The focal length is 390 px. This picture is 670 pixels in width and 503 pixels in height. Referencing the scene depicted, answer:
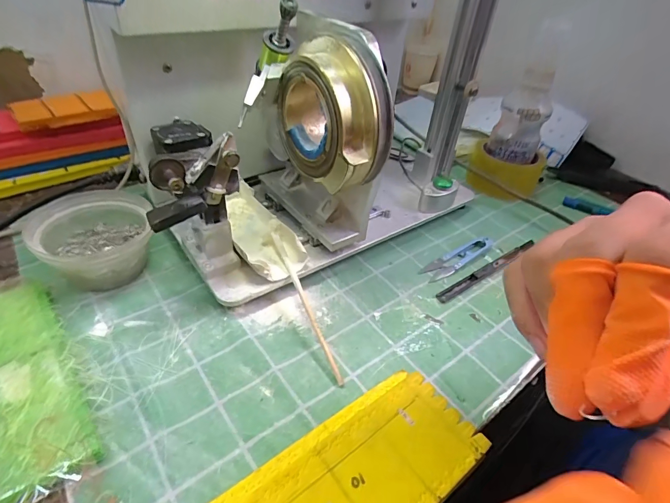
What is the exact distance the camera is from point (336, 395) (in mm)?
292

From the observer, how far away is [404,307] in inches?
14.45

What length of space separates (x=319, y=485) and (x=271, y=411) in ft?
0.231

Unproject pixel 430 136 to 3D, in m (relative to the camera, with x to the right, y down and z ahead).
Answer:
(0.121, -0.146, 0.491)

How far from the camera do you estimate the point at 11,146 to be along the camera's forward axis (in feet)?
1.435

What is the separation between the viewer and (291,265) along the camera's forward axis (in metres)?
0.359

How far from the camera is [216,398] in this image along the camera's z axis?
28.3 cm

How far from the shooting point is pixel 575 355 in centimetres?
13.7

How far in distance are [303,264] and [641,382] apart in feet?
0.896

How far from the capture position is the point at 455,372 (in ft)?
1.032

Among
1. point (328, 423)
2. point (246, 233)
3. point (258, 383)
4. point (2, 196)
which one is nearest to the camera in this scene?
point (328, 423)

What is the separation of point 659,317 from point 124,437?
0.966 feet

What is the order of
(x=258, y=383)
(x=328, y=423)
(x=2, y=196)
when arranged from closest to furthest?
(x=328, y=423) → (x=258, y=383) → (x=2, y=196)

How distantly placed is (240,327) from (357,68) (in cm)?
22.4

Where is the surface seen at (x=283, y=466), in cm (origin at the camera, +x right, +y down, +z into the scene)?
(-3.1, 13.0, 23.3)

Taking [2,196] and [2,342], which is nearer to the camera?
[2,342]

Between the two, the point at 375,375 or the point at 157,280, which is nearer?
the point at 375,375

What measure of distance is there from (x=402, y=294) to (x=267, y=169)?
0.718ft

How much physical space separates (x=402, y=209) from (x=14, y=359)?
1.253 ft

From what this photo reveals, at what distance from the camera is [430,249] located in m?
0.436

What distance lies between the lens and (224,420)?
0.885ft

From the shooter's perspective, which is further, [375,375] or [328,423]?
[375,375]

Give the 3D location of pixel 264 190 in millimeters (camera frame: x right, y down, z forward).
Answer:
(-80, -69, 441)
